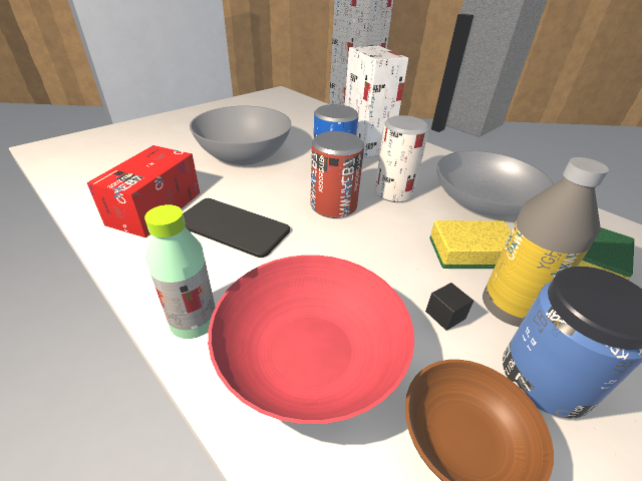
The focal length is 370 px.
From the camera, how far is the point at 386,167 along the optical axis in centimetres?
56.4

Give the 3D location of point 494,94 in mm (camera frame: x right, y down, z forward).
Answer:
(1111, -937, 2347)

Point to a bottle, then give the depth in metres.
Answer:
(546, 241), 0.339 metres

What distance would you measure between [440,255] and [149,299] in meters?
0.361

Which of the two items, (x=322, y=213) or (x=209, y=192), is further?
(x=209, y=192)

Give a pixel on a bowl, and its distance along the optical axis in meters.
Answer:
(491, 181), 0.645 meters

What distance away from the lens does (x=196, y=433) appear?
0.308m

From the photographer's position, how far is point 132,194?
1.509 feet

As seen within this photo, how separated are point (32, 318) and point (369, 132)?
1247 mm

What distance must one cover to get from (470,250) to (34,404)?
1174 mm

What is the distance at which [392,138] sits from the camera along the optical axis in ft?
1.749

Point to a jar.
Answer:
(577, 341)

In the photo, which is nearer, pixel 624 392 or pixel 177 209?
pixel 177 209

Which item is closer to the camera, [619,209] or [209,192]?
[209,192]

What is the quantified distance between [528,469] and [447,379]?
85mm

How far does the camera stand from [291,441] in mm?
304

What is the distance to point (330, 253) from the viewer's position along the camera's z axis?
0.492 m

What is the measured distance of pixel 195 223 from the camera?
0.517 m

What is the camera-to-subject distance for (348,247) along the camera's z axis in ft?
1.651

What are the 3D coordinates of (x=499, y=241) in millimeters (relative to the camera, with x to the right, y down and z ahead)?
(231, 1, 474)
